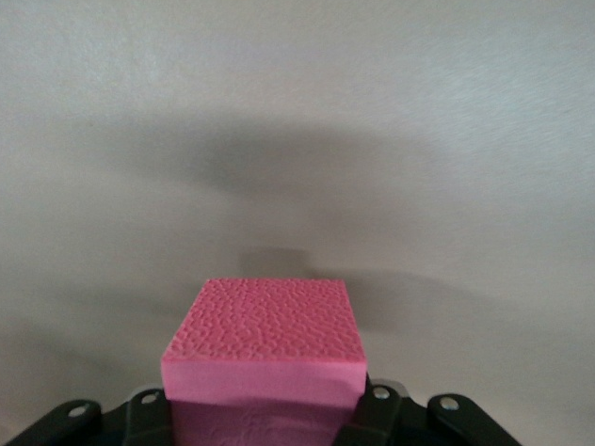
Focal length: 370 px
<question>Estimate depth: the surface at <108, 393>.</question>
<answer>26.8cm.</answer>
<question>If I'm looking through this camera, how far away is the red block located at <264, 350>? It may not be in the frame, in which case answer "None".</question>
<answer>10.9cm.</answer>
